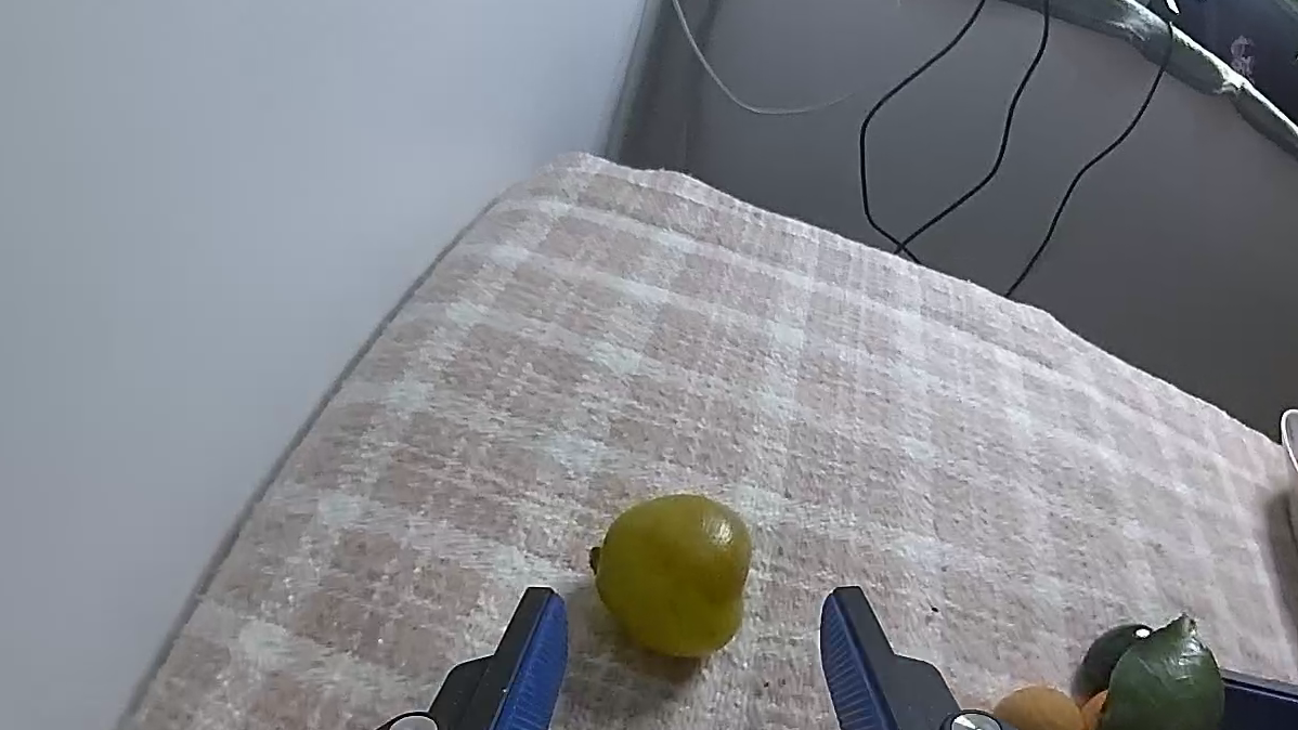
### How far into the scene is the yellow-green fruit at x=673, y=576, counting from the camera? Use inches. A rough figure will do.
The yellow-green fruit at x=673, y=576 sits about 5 in away.

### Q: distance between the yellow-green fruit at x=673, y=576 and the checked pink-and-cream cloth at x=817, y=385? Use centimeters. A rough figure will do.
Straight line: 11 cm.

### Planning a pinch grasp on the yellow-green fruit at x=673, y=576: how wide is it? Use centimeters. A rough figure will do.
Maybe 3 cm.

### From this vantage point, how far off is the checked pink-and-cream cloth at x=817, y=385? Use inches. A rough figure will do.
9 in, roughly.

